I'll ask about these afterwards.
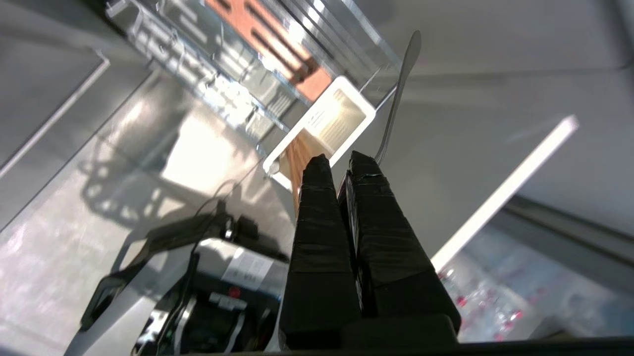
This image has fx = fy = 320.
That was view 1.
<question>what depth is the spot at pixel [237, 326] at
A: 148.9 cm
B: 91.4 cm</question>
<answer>B</answer>
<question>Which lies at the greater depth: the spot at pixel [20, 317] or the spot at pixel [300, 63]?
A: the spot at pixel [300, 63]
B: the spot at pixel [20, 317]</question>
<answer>B</answer>
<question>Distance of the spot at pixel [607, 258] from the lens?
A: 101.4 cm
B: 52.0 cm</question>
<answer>B</answer>
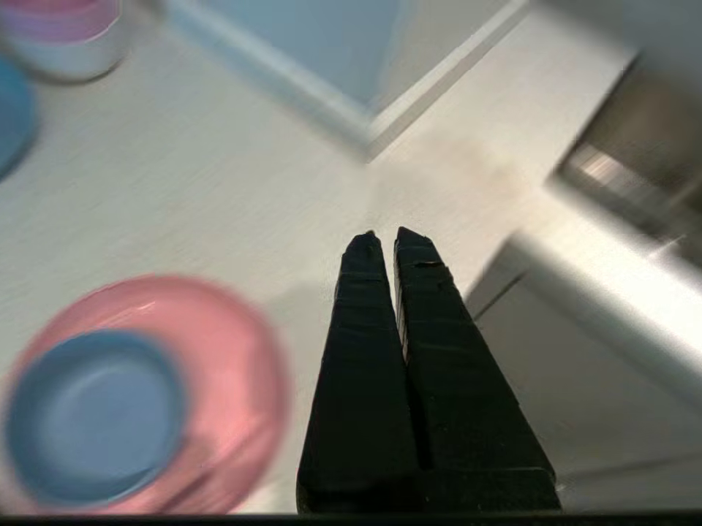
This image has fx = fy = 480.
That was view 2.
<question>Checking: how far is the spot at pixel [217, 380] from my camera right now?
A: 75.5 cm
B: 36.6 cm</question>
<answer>B</answer>
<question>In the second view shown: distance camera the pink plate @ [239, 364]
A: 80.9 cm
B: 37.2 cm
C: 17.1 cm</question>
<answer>B</answer>
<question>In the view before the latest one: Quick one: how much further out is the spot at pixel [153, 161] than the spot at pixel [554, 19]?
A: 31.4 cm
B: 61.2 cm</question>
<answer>B</answer>
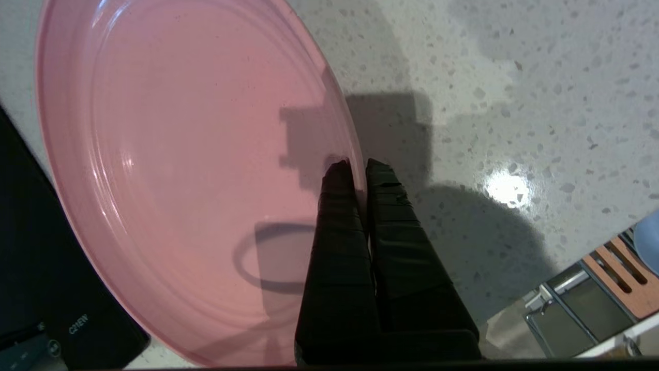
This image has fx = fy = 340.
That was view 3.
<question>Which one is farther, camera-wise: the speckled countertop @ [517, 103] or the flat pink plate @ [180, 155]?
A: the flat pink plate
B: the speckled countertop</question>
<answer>A</answer>
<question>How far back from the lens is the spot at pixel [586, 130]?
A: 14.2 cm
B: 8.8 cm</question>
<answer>A</answer>
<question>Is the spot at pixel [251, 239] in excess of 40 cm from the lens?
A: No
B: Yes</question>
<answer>A</answer>
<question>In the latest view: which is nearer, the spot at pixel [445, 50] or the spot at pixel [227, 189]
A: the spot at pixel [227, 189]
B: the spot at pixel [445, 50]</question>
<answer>B</answer>
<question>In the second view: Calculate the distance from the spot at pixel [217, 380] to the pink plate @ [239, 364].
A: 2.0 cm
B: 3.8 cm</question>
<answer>A</answer>
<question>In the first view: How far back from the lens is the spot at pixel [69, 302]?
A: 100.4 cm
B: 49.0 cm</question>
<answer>A</answer>
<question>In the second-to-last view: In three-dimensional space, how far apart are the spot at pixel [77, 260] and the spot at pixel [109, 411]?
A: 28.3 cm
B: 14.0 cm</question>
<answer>B</answer>
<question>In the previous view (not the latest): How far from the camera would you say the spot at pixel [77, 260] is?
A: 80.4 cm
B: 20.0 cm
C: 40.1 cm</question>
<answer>C</answer>
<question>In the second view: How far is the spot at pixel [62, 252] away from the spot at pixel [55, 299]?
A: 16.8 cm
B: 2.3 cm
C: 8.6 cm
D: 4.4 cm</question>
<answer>D</answer>
